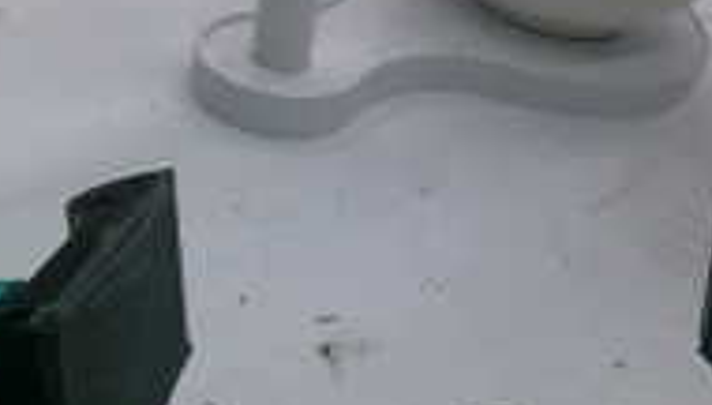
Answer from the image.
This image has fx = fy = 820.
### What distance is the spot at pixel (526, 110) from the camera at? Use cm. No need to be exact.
31 cm.

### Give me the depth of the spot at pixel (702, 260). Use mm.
263 mm.

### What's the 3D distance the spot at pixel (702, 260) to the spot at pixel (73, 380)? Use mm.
235 mm.

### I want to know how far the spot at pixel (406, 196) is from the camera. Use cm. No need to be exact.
26 cm.

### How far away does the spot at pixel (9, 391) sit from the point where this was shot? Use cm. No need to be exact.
7 cm.

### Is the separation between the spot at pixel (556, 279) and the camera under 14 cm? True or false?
False.

